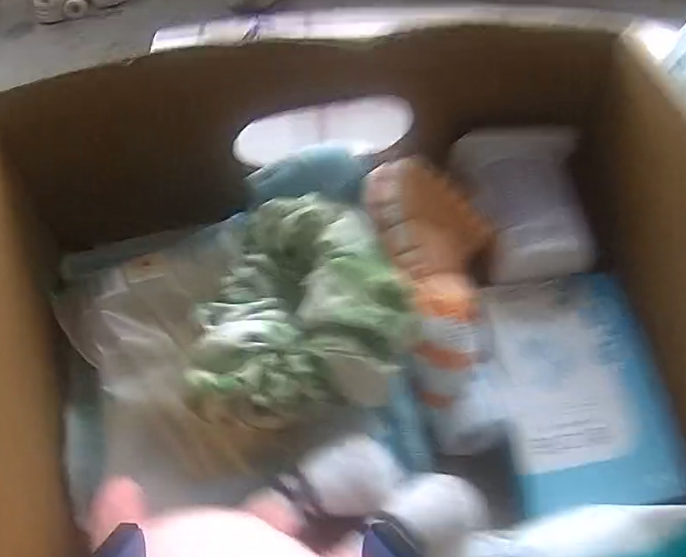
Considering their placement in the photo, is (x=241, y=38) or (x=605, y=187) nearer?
(x=241, y=38)

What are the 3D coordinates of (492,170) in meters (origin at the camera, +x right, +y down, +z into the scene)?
(0.066, -0.049, 0.281)

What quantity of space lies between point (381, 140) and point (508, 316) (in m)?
0.09

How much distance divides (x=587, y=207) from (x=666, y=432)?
113mm

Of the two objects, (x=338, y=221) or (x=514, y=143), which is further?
(x=514, y=143)

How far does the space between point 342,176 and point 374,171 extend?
15mm

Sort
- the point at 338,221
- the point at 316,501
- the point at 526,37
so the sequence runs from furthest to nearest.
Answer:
the point at 526,37
the point at 338,221
the point at 316,501

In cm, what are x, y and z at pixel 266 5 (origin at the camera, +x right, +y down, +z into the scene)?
(-13.7, -54.9, 121.1)

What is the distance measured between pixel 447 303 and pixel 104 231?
0.15 metres

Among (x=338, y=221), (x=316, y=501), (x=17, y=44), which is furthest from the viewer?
(x=17, y=44)

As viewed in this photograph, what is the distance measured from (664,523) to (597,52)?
0.20 meters

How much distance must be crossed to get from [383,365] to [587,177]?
0.534ft

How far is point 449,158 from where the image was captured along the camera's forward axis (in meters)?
0.29

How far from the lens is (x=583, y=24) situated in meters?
0.26

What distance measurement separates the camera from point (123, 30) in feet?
3.93

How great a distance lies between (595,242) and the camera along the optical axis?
0.29 m

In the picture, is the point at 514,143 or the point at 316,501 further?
the point at 514,143

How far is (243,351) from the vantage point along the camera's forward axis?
0.636 ft

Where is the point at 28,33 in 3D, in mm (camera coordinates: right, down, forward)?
(-647, -552, 1209)

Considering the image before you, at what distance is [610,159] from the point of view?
277 mm

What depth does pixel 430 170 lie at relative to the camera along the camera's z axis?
0.931 feet

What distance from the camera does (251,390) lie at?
0.19m

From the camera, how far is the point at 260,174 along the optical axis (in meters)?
0.26
